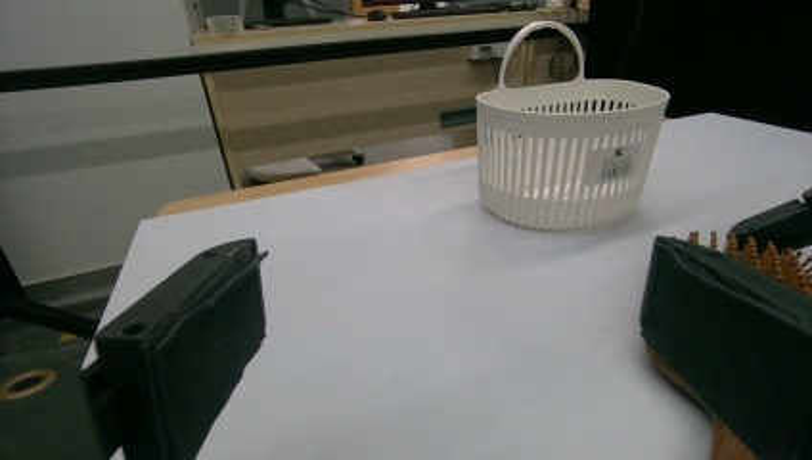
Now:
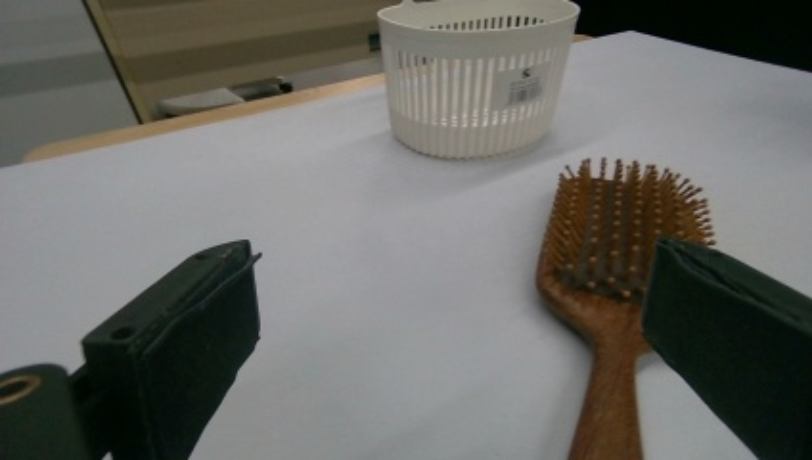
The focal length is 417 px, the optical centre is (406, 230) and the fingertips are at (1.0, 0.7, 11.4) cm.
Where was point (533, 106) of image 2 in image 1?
[624, 182]
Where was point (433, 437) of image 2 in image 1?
out of view
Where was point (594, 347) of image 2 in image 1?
[714, 416]
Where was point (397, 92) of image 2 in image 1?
[488, 166]
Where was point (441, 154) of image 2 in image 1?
[530, 224]
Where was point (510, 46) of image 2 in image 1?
[603, 127]
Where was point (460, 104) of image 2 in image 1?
[552, 178]
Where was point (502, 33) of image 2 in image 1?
[596, 116]
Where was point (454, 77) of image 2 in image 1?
[547, 154]
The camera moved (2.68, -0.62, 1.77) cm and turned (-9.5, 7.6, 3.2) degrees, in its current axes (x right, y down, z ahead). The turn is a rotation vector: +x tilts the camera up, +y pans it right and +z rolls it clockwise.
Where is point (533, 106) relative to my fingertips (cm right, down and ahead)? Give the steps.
Match in image 1: (624, 182)
Lens distortion: small
With the camera's turn undone = (624, 182) rotated by (9.5, -7.6, -3.2) degrees = (559, 104)
Disparity in x = 559 - 533 = 26 px
Pixels from centre = 559 - 406 = 153 px
Depth = (focal length · move right - pixels from centre · move ahead) / disparity = (417 · 2.68 - 153 · 1.77) / 26 = (1117.56 - 270.81) / 26 = 846.75 / 26 = 32.6 cm
Right of the camera = (x - centre x) · depth / focal length = (533 - 406) · 32.6 / 417 = 9.9 cm
Down from the camera = (y - centre y) · depth / focal length = (106 - 230) · 32.6 / 417 = -9.7 cm
From the fingertips = (right, down, depth) - fingertips = (9.9, -9.7, 32.6) - (1.0, 0.7, 11.4) = (8.9, -10.4, 21.2) cm
If I closed now, would that point be between the fingertips? no
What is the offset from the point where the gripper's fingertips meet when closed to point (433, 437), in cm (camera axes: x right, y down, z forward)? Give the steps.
Match in image 1: out of view, so can't triangulate
Estimated depth ≈ 16.7 cm
Right of the camera = (x - centre x) · depth / focal length = (433 - 406) · 16.7 / 417 = 1.1 cm
Down from the camera = (y - centre y) · depth / focal length = (437 - 230) · 16.7 / 417 = 8.3 cm
From the fingertips = (right, down, depth) - fingertips = (1.1, 8.3, 16.7) - (1.0, 0.7, 11.4) = (0.1, 7.6, 5.3) cm
If I closed now, would that point be between the fingertips? no
